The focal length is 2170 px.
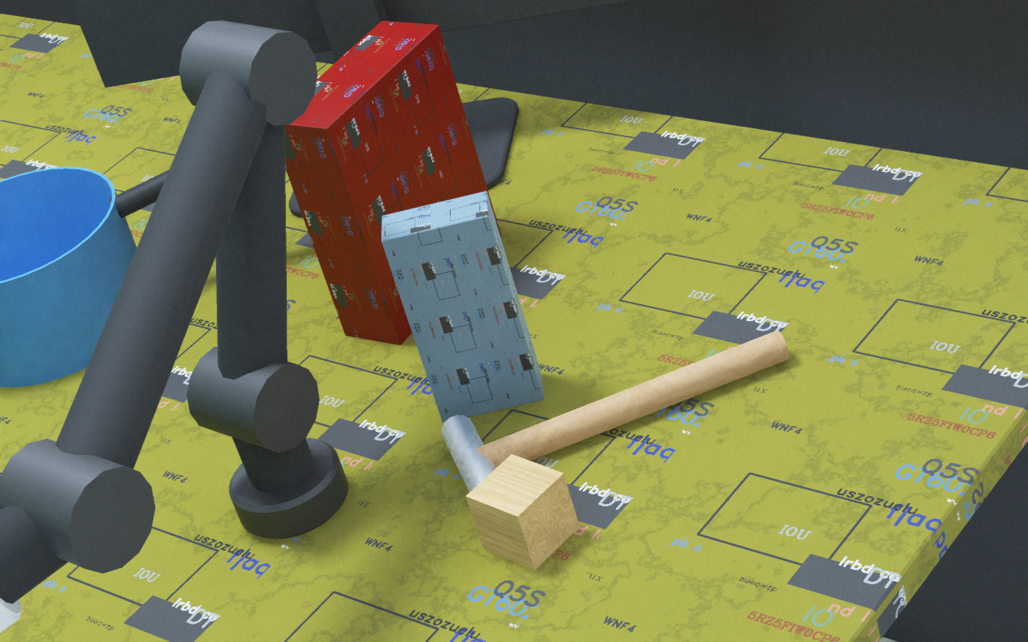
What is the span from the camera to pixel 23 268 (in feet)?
7.042

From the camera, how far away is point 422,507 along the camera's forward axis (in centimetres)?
171.2

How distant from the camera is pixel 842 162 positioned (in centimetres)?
197.2

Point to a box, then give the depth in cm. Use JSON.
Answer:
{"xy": [463, 306], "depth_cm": 173.3}

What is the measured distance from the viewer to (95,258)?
197.4cm

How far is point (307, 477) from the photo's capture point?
1.722m

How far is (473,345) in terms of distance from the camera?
1.755 m

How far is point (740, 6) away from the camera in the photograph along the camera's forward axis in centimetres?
209.0

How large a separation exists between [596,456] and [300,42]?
398mm

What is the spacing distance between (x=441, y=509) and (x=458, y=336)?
5.66 inches

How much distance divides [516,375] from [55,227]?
59.4cm

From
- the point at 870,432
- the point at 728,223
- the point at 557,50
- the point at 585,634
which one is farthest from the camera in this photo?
the point at 557,50

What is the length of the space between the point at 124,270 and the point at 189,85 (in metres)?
0.431

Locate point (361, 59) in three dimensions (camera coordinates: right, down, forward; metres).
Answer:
(-0.132, -0.225, 1.869)

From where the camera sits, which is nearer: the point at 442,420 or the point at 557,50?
the point at 442,420

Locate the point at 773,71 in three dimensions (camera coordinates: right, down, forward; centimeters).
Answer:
(25.2, -24.3, 211.6)

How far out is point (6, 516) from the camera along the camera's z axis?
4.542 feet

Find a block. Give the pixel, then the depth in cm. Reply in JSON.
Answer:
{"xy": [523, 511], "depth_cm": 159.2}

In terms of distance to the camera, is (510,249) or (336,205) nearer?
(336,205)
